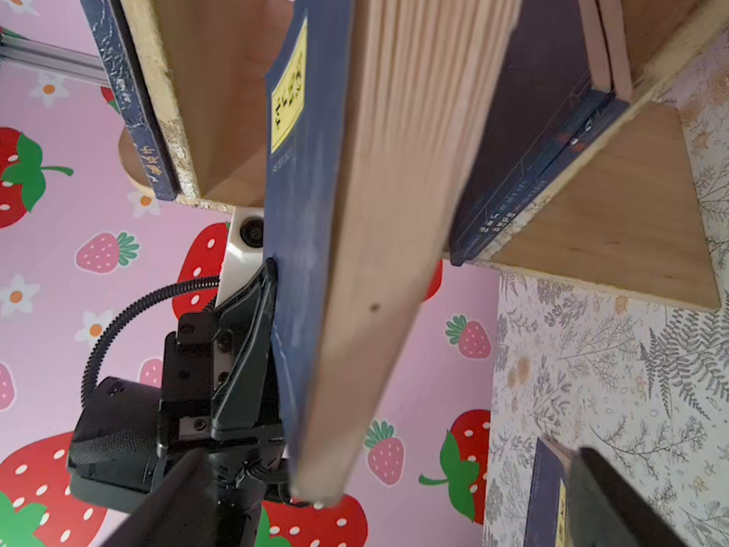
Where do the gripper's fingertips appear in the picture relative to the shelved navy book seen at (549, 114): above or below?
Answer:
below
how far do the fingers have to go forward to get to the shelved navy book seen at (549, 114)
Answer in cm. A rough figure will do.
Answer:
around 17 cm
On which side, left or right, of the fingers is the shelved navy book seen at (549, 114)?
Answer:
right
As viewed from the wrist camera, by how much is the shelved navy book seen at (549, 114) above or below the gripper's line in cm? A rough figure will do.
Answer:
2 cm up
